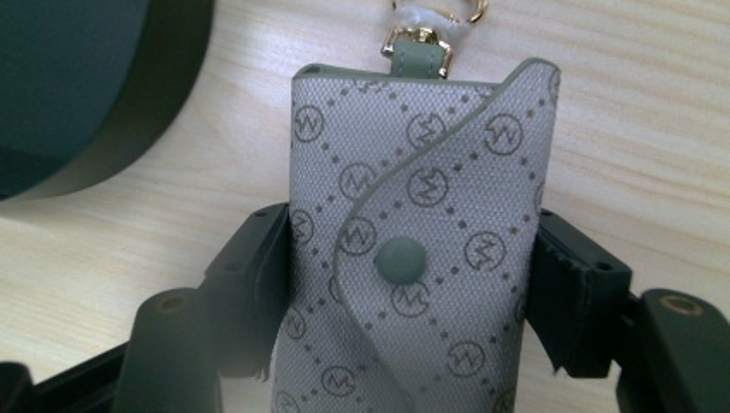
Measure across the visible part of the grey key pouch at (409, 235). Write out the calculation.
True span: about 5.2 cm
Edges: (294, 228), (533, 243)
Span in the image = sqrt((533 - 294)^2 + (243 - 228)^2) = 239 px
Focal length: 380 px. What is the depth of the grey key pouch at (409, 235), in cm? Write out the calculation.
Distance = focal length * true span / span in the image = 380 * 5.2 / 239 = 8.3 cm
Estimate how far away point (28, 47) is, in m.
0.12
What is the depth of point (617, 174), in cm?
12.3
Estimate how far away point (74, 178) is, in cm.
11.4
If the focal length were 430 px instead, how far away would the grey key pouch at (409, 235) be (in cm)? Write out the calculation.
Distance = focal length * true span / span in the image = 430 * 5.2 / 239 = 9.4 cm
